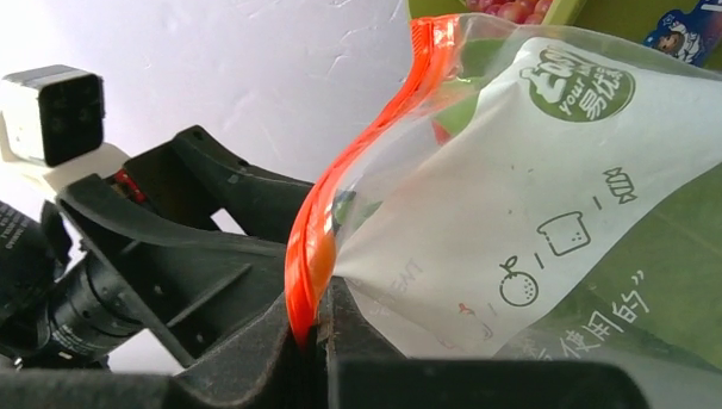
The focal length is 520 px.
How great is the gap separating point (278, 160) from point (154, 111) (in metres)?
0.153

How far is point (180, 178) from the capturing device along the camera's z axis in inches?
11.13

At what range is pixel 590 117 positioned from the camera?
16.2 centimetres

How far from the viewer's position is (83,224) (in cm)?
22.4

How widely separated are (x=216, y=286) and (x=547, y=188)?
0.467 feet

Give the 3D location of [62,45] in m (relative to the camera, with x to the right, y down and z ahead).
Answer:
(-0.321, -0.170, 0.547)

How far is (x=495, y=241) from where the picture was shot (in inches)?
6.44

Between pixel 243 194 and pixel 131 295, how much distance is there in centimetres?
7.9

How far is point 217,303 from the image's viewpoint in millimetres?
229

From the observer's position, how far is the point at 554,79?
16.2 cm

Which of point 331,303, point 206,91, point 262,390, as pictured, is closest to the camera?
point 262,390

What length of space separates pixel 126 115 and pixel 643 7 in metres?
0.521

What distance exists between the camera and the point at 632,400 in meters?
0.033

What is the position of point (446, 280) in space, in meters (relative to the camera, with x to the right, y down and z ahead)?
(0.026, 0.023, 0.159)

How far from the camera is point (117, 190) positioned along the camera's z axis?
24.5cm

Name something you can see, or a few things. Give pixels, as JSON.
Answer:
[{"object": "zipper", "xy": [322, 199]}]

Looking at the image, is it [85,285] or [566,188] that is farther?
[85,285]

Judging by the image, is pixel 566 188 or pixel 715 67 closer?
pixel 566 188
